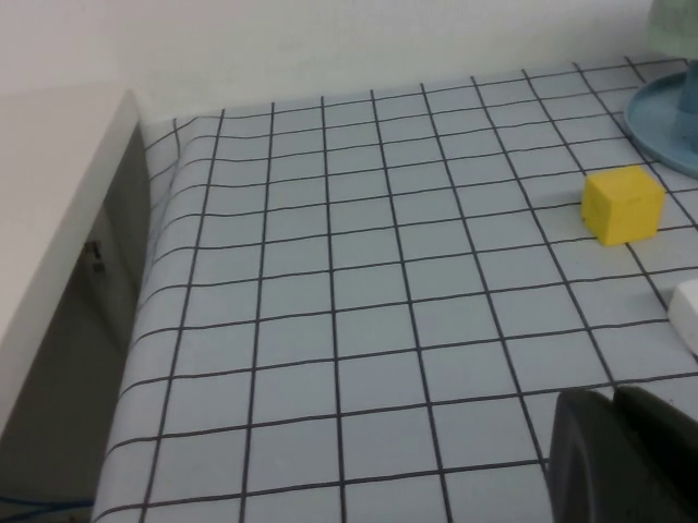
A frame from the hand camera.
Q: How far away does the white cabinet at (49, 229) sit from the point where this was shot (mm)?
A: 493 mm
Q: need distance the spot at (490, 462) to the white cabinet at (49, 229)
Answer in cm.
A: 35.3 cm
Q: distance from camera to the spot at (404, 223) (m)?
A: 0.526 m
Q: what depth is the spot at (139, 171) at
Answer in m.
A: 0.699 m
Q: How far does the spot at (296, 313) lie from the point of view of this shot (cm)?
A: 45.8 cm
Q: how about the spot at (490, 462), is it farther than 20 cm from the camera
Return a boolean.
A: true
